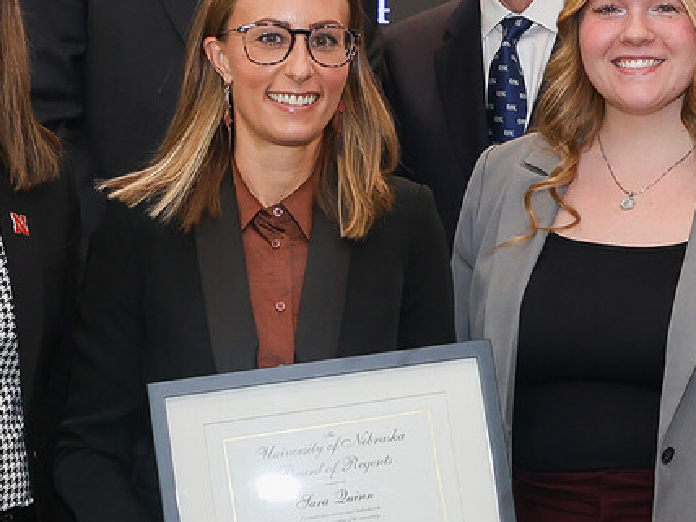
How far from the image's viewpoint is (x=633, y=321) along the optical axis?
7.00 ft

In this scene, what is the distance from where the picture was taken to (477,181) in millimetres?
2479

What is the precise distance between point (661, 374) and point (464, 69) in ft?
4.96

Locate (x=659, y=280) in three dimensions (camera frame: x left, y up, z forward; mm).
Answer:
(-464, -31, 2154)

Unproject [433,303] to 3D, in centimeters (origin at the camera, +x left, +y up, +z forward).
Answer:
(-13, -7, 228)

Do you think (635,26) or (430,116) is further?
(430,116)

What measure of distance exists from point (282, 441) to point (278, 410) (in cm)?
4

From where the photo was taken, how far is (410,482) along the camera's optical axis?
2.12 m

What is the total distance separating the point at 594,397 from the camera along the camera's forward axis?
7.11ft

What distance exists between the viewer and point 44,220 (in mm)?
2497

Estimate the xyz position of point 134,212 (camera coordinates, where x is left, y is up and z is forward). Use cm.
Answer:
(32, 8, 227)

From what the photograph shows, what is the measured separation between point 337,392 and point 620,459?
0.43 metres

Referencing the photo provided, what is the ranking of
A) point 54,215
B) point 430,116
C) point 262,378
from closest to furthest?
point 262,378, point 54,215, point 430,116

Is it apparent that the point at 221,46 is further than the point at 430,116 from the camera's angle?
No

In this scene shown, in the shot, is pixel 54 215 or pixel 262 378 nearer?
pixel 262 378

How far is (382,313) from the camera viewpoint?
223 centimetres

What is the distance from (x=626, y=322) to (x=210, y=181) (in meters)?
0.68

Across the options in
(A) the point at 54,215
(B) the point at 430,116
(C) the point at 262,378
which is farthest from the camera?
(B) the point at 430,116

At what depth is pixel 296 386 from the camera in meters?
2.10

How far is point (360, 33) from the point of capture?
7.80 ft

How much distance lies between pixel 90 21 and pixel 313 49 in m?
1.13

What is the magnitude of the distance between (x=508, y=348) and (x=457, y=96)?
52.4 inches

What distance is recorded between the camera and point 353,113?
7.76 feet
